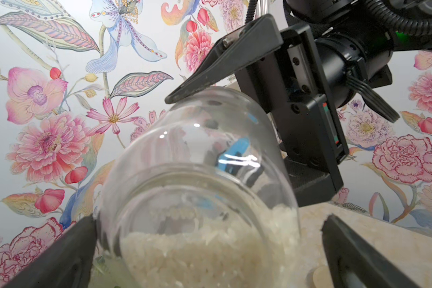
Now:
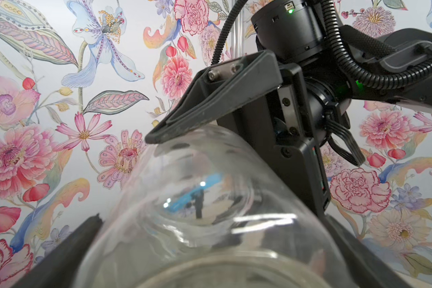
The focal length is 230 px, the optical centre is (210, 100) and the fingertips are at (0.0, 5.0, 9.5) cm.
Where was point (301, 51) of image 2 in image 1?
[329, 5]
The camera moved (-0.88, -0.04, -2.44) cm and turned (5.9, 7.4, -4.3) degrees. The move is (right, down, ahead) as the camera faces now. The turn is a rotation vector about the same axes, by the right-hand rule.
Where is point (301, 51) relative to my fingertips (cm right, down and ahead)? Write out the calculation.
Match in image 1: (329, 5)
Lens distortion: small, but non-square pixels can throw off triangulation
Estimated depth ≈ 19.3 cm
Right of the camera ≈ 7.7 cm
Down from the camera ≈ -3.8 cm
From the fingertips = (right, down, depth) − fingertips = (7.7, -3.8, 19.3) − (0.0, 5.0, 9.5) = (7.7, -8.8, 9.8) cm
If I closed now, would that point be between the fingertips? no
